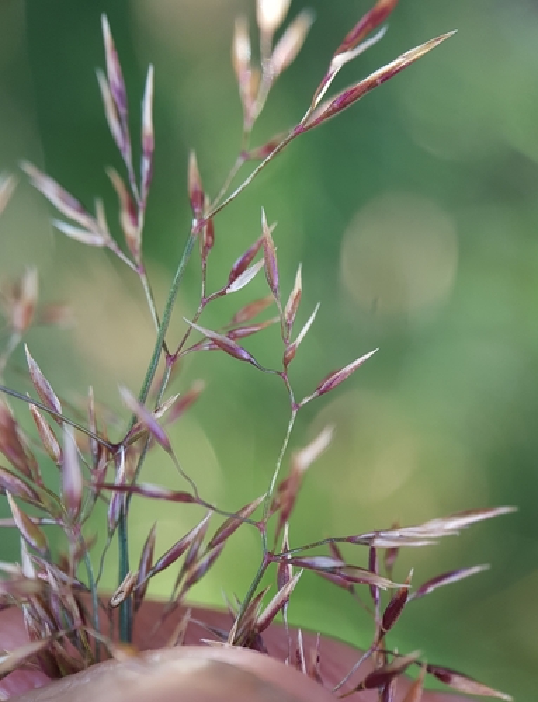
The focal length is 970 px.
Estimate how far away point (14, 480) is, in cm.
2.3
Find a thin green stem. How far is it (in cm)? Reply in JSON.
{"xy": [132, 423], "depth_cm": 2.6}
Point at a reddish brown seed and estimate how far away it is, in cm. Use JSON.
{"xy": [371, 82], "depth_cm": 2.2}
